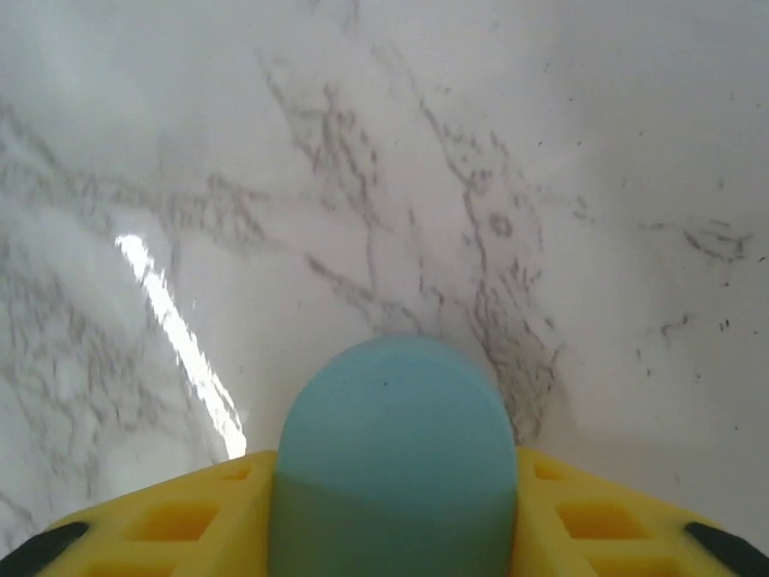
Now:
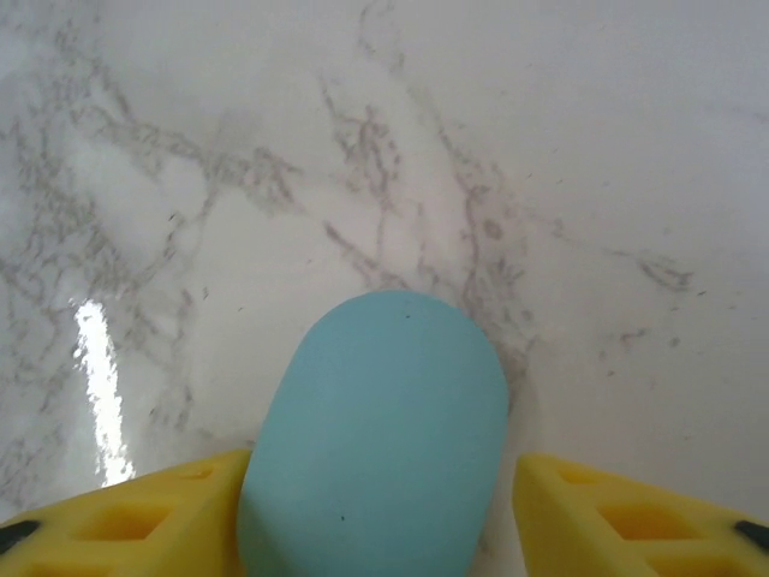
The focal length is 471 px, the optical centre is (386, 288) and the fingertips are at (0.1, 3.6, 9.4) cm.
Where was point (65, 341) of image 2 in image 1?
[84, 429]
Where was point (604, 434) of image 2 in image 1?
[642, 438]
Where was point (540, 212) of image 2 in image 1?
[556, 190]
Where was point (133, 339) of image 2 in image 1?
[146, 417]
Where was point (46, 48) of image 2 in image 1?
out of view
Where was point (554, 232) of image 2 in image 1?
[576, 213]
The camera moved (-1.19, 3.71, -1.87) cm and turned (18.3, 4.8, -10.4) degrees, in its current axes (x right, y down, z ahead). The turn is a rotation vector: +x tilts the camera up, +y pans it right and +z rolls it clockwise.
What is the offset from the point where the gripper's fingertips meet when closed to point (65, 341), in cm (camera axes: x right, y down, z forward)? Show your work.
Same point in image 1: (84, 429)
Lens distortion: small
Without the rotation = (84, 429) rotated by (-18.3, -4.8, 10.4) degrees = (-69, 554)
Disparity in y = 554 - 341 = 213 px
Pixels from centre = 554 - 288 = 266 px
Depth = (focal length * move down - pixels from centre * move ahead) / disparity = (471 * 3.71 - 266 * (-1.87)) / 213 = (1747.41 - (-497.42)) / 213 = 2244.83 / 213 = 10.5 cm
Right of the camera = (x - centre x) * depth / focal length = (65 - 386) * 10.5 / 471 = -7.2 cm
Down from the camera = (y - centre y) * depth / focal length = (341 - 288) * 10.5 / 471 = 1.2 cm
From the fingertips = (right, down, depth) - fingertips = (-7.2, 1.2, 10.5) - (0.1, 3.6, 9.4) = (-7.3, -2.4, 1.1) cm
Between the fingers? no
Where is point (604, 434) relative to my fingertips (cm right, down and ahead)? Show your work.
Same point in image 1: (642, 438)
Lens distortion: small
Without the rotation = (642, 438) rotated by (-18.3, -4.8, 10.4) degrees = (586, 668)
Disparity in y = 668 - 434 = 234 px
Pixels from centre = 668 - 288 = 380 px
Depth = (focal length * move down - pixels from centre * move ahead) / disparity = (471 * 3.71 - 380 * (-1.87)) / 234 = (1747.41 - (-710.6)) / 234 = 2458.01 / 234 = 10.5 cm
Right of the camera = (x - centre x) * depth / focal length = (604 - 386) * 10.5 / 471 = 4.9 cm
Down from the camera = (y - centre y) * depth / focal length = (434 - 288) * 10.5 / 471 = 3.3 cm
From the fingertips = (right, down, depth) - fingertips = (4.9, 3.3, 10.5) - (0.1, 3.6, 9.4) = (4.8, -0.3, 1.1) cm
Between the fingers? maybe
